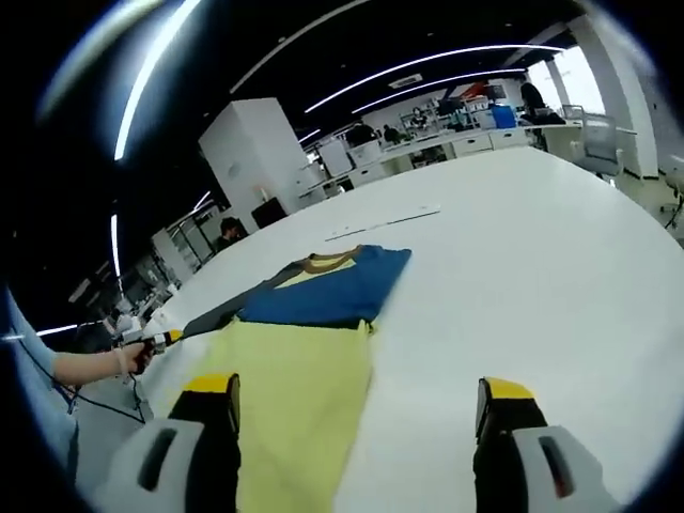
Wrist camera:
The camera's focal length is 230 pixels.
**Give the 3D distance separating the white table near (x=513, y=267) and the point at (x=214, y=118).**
Approximately 368.6 centimeters.

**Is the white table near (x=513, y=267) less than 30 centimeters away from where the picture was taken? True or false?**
True.

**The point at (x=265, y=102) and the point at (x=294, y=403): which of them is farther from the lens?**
The point at (x=265, y=102).

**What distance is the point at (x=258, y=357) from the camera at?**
Approximately 27.0 centimeters.

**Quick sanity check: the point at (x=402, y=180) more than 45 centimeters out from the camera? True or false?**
True.

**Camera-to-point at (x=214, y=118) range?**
Approximately 220.1 centimeters.

